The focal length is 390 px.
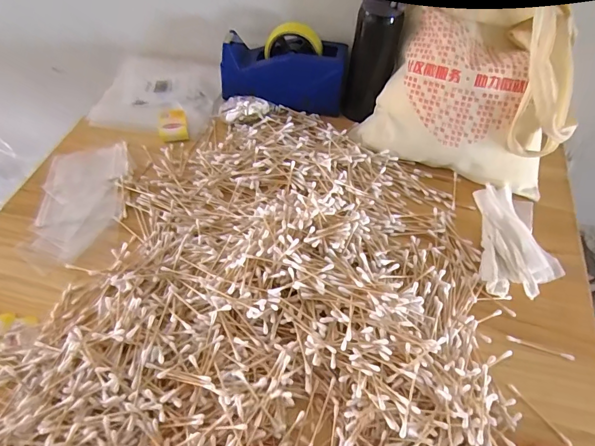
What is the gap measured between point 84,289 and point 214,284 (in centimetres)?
16.3

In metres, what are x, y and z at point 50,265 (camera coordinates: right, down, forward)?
(-0.308, 0.053, 0.492)

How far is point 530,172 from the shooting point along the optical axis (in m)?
0.559

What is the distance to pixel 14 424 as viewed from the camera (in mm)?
372

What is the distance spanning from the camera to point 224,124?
64.5cm

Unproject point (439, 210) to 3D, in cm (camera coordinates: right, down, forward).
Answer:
(19.7, -1.8, 54.6)

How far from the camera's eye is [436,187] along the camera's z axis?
0.594 metres

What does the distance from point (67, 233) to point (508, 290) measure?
56.9cm

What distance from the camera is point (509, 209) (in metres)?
0.539

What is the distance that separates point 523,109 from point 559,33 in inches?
3.66

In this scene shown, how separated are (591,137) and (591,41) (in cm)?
17.3

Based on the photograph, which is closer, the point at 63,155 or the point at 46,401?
the point at 46,401

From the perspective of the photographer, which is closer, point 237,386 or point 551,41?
point 237,386

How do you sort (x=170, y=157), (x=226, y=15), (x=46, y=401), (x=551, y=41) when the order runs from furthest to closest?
(x=226, y=15) → (x=170, y=157) → (x=551, y=41) → (x=46, y=401)

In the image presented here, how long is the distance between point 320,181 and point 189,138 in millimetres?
227

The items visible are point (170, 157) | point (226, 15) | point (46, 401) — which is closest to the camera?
point (46, 401)

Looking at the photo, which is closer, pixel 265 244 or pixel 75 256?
pixel 265 244

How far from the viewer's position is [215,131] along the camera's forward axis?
2.100 feet

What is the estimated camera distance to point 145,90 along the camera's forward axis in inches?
27.00

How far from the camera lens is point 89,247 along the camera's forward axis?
510mm

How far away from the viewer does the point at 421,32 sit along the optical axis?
1.766 feet

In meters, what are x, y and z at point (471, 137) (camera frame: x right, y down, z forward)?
(0.236, -0.115, 0.532)

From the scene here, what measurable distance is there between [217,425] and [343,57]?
52.2 centimetres
